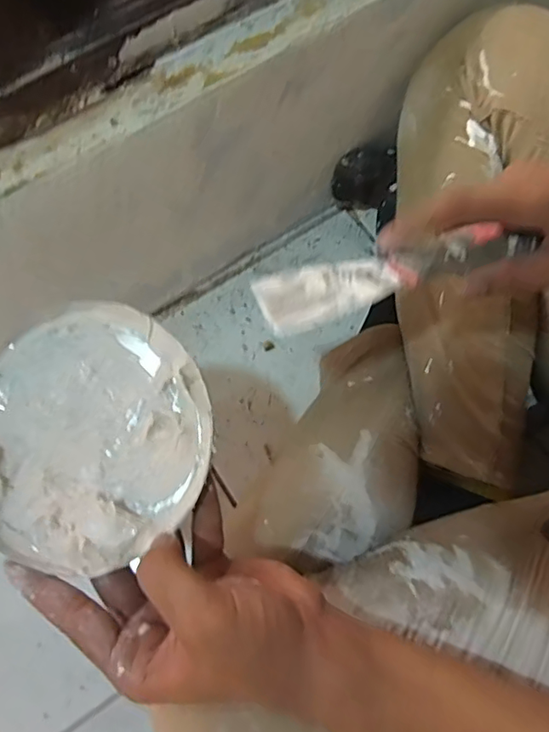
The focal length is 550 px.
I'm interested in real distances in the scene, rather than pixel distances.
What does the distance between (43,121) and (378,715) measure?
0.40m

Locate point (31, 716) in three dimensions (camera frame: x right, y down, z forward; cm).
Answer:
(-23.3, 33.5, 53.4)

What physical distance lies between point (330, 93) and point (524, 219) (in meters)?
0.22

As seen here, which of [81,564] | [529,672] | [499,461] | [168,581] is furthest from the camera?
[499,461]

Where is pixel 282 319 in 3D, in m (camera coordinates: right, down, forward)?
(0.004, -0.028, 0.322)

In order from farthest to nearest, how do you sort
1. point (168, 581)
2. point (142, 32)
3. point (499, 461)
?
1. point (499, 461)
2. point (142, 32)
3. point (168, 581)

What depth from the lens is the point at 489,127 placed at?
43.4cm

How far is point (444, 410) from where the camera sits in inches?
19.53

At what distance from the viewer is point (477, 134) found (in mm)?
438

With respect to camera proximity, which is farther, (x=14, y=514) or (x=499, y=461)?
(x=499, y=461)

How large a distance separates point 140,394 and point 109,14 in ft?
0.78

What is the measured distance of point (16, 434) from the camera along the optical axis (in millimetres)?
331

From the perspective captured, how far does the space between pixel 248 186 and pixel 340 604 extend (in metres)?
0.37

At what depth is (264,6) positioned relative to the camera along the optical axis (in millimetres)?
388

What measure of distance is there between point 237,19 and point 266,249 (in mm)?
299

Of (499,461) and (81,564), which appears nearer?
(81,564)

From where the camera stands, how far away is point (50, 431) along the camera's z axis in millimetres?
332

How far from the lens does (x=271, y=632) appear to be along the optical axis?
0.27 m

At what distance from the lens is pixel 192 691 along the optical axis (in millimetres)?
275

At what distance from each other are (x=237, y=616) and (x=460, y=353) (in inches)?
12.33

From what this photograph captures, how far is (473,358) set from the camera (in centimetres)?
48.1

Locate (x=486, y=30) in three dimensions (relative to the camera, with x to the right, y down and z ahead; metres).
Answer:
(0.166, -0.264, 0.431)

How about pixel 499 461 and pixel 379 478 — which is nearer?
pixel 379 478
